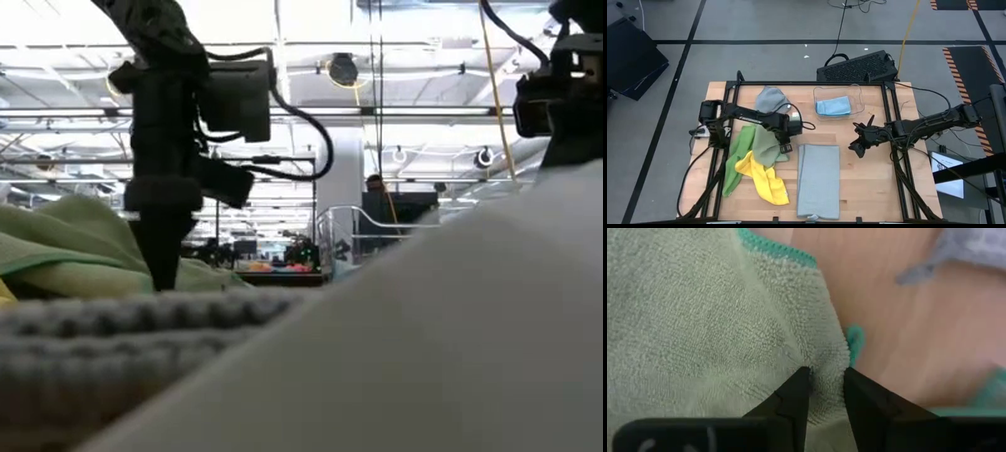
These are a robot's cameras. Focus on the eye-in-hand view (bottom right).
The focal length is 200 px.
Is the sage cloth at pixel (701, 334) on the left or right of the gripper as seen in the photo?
Left.
